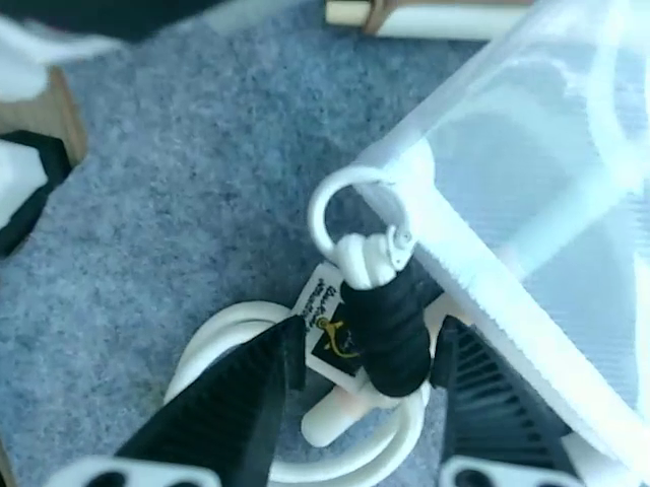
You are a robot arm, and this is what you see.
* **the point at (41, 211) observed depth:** 12.7 cm
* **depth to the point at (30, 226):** 12.6 cm
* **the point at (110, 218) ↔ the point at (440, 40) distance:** 10.6 cm
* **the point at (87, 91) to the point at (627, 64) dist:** 15.2 cm
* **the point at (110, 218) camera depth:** 12.9 cm
